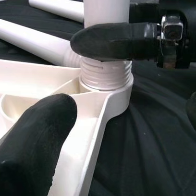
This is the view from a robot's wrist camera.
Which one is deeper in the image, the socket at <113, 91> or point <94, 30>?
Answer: the socket at <113, 91>
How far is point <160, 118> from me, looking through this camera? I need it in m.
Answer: about 0.215 meters
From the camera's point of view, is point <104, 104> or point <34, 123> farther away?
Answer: point <104, 104>
